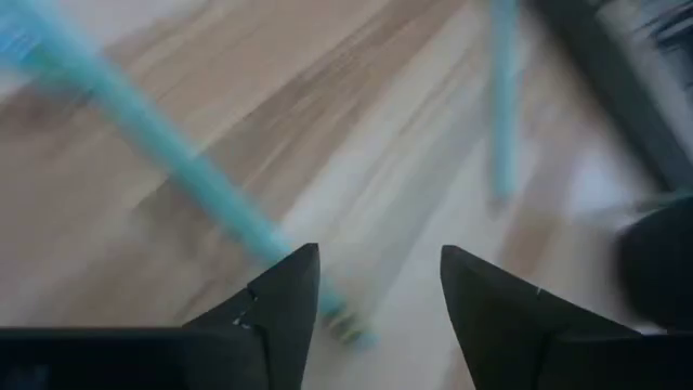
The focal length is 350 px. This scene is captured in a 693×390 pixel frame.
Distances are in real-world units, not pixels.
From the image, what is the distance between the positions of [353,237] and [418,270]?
0.120 ft

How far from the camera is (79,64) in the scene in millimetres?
110

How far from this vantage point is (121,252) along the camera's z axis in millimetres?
104

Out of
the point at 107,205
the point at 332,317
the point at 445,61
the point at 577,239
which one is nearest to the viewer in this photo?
the point at 107,205

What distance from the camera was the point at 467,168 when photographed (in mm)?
196

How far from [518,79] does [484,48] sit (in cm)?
3.6

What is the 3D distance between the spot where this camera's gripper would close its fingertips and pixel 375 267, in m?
0.04

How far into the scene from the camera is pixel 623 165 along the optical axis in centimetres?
30.7

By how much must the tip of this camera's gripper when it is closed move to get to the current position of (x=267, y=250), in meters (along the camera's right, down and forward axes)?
(-0.039, 0.001, 0.017)

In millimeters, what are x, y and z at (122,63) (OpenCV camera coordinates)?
(-75, -45, 117)

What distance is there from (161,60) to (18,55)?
0.124 ft

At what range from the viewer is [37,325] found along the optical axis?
0.09 metres

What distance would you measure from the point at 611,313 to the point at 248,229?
0.25 meters

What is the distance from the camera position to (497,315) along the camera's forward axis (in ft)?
0.24

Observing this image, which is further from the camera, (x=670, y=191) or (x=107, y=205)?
(x=670, y=191)

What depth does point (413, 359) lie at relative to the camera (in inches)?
5.79

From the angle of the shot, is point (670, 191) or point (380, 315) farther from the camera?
point (670, 191)

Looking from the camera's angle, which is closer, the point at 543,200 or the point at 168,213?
the point at 168,213

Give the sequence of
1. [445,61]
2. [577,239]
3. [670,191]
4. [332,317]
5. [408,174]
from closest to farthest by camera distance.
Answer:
[332,317]
[408,174]
[445,61]
[577,239]
[670,191]

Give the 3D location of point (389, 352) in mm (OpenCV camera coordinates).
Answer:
(17, 63, 142)

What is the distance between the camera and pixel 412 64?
0.19 metres

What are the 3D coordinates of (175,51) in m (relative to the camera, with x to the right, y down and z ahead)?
(-0.063, -0.053, 0.127)

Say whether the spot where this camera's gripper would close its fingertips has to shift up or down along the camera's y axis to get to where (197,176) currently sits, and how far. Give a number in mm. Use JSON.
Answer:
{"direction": "up", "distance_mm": 25}

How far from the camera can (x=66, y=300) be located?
95 millimetres

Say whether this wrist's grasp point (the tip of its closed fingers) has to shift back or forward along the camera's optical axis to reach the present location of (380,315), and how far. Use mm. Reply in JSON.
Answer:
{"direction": "forward", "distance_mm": 35}

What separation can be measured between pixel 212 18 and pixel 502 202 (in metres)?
0.17

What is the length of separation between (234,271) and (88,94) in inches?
2.84
